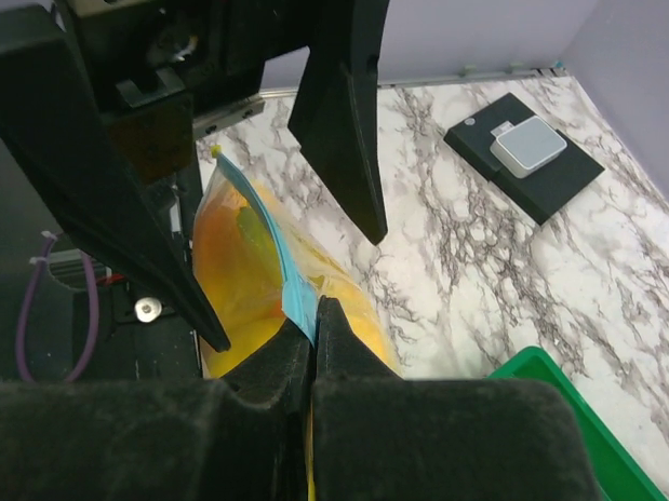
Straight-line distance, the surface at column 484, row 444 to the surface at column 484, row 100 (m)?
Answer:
Close to 0.791 m.
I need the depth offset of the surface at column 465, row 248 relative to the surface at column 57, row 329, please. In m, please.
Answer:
0.123 m more distance.
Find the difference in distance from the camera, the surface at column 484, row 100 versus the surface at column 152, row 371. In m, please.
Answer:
0.276 m.
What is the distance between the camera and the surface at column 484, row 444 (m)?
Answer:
Roughly 0.030 m.
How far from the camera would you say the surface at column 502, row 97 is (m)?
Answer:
0.699 m.
